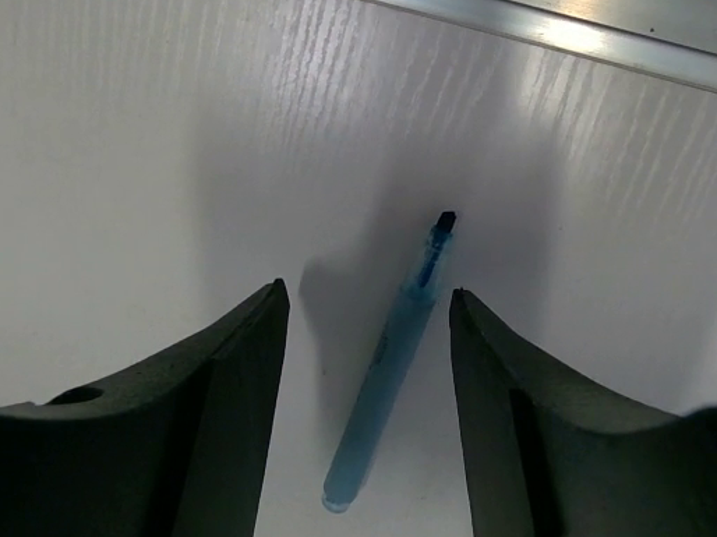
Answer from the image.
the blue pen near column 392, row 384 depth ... 6.6 inches
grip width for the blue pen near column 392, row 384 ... 0.4 inches
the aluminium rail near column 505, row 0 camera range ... 5.6 inches
